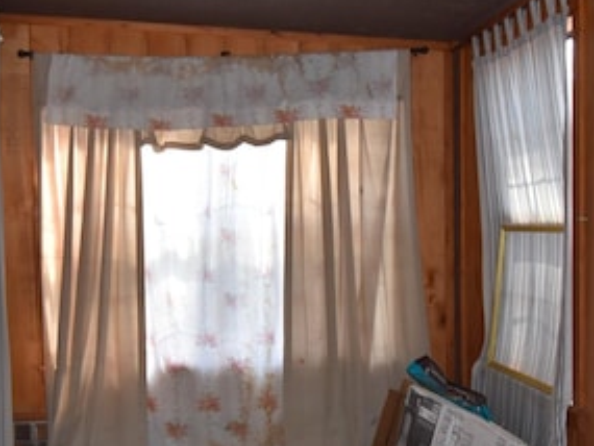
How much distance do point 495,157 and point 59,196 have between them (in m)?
1.94

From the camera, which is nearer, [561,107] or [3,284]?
[561,107]

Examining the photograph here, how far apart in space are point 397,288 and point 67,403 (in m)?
1.60

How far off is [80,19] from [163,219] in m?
0.99

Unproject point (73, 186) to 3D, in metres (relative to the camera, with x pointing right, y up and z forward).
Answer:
(-1.01, 0.16, 4.05)

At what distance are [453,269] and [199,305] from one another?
4.08 ft

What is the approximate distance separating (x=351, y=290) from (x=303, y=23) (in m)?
1.24

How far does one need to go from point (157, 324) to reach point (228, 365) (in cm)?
39

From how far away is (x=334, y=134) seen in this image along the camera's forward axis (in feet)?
13.7

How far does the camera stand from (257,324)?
4.20 metres

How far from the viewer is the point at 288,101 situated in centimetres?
418

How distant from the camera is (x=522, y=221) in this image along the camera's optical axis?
3.53 m

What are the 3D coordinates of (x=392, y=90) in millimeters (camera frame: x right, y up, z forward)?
(444, 614, 4212)

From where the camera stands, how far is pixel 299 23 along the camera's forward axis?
4099 millimetres

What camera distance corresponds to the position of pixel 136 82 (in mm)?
4139

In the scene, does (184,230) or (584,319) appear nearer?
(584,319)

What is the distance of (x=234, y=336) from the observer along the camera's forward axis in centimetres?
419

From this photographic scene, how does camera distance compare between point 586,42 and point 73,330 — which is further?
point 73,330

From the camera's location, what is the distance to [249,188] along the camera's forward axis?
4182 mm

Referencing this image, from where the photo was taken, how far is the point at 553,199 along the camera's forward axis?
326cm

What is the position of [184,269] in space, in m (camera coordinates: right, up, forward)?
(-0.52, -0.22, 4.16)
